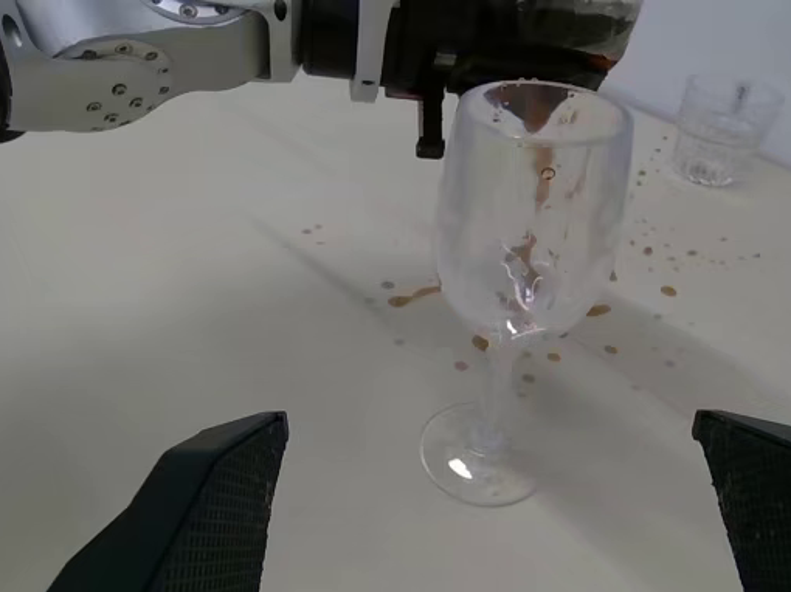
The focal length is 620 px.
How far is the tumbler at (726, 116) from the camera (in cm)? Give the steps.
Actual size ≈ 10.5 cm
Edge pixels: (703, 185), (739, 79)
Apparent size = √((739 − 703)² + (185 − 79)²) = 112 px
Depth = focal length × actual size / apparent size = 620 × 10.5 / 112 = 58.1 cm
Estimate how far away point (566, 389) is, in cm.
35.4
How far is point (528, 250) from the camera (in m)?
0.205
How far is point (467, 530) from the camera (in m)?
0.281
